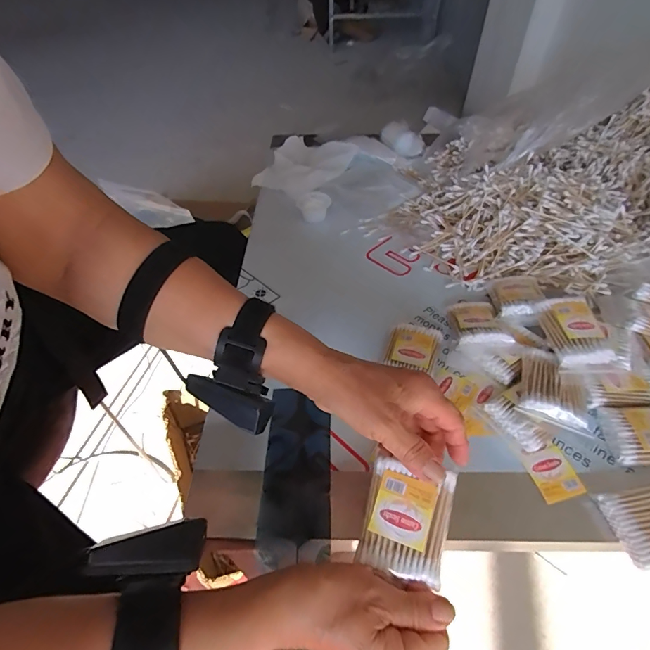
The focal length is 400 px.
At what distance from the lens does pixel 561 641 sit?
642 millimetres

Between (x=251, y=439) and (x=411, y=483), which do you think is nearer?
(x=411, y=483)

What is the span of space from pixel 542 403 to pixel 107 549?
1.182 ft

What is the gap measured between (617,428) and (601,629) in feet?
1.704

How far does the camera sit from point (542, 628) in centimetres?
65.2

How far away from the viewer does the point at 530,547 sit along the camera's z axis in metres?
0.329

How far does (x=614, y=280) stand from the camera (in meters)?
0.486

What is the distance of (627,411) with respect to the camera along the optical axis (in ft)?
1.248

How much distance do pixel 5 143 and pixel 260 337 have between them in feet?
0.587

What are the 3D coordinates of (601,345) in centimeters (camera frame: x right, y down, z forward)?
(26.7, 2.0, 38.9)

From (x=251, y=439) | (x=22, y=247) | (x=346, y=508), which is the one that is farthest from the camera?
(x=251, y=439)

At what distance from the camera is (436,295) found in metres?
0.511

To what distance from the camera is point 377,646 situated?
0.775 feet

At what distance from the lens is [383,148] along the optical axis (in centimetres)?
75.4

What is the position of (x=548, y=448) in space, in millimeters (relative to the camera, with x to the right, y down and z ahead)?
(208, 115, 374)

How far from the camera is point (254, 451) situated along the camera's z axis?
37.7cm

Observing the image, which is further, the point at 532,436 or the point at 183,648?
the point at 532,436

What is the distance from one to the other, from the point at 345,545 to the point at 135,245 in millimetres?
283

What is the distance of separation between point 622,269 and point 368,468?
0.399 meters

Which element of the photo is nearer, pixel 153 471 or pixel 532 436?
pixel 532 436

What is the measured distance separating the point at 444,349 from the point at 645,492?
21.1cm

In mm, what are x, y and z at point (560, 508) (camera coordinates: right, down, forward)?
(199, 155, 340)

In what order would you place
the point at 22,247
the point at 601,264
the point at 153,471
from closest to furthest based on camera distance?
1. the point at 22,247
2. the point at 601,264
3. the point at 153,471
